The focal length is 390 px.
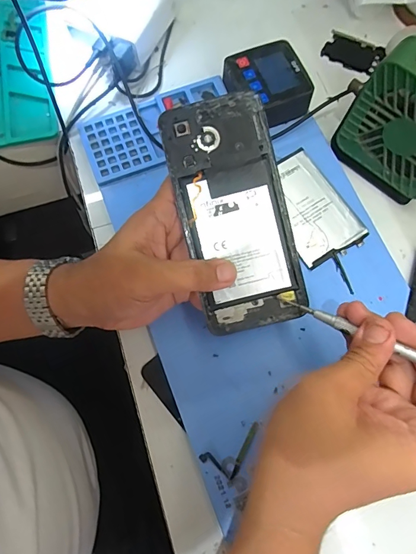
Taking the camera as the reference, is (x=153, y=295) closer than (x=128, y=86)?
Yes

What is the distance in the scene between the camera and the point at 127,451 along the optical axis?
47.4cm

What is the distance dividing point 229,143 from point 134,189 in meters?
0.12

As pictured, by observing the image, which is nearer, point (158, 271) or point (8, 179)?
point (158, 271)

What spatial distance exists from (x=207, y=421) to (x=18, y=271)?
0.631ft

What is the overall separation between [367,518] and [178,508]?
145 millimetres

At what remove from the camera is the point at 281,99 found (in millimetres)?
354

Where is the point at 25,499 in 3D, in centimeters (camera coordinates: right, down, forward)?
(-14.1, 17.2, 30.0)

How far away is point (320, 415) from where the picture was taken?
210 millimetres

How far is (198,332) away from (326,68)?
1.033 feet

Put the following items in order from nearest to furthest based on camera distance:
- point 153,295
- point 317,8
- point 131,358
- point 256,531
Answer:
point 256,531, point 153,295, point 131,358, point 317,8

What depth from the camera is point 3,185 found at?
436 millimetres

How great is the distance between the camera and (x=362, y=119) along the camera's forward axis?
0.33 metres

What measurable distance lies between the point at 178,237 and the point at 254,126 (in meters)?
0.10

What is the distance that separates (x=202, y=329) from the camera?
322 millimetres

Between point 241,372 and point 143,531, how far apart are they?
9.50 inches

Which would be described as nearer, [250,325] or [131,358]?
[250,325]

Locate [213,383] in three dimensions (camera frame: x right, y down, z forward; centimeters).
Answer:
(0.4, 8.6, 31.5)

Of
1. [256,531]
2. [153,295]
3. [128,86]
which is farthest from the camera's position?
[128,86]

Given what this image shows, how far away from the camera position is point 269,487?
0.22 metres

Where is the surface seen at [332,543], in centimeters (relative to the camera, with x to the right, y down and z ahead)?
(9.3, 20.1, 29.3)

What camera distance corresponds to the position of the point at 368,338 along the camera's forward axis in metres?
0.24

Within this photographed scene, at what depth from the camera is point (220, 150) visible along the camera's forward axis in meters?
0.28
